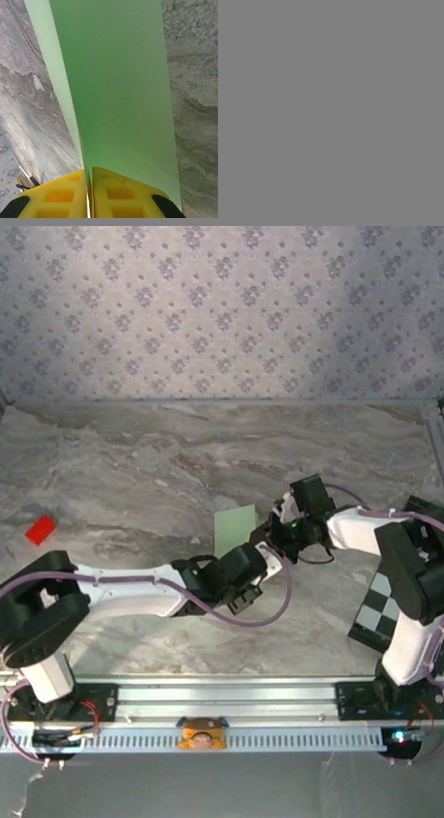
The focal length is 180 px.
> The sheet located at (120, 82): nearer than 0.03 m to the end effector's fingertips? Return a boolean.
false
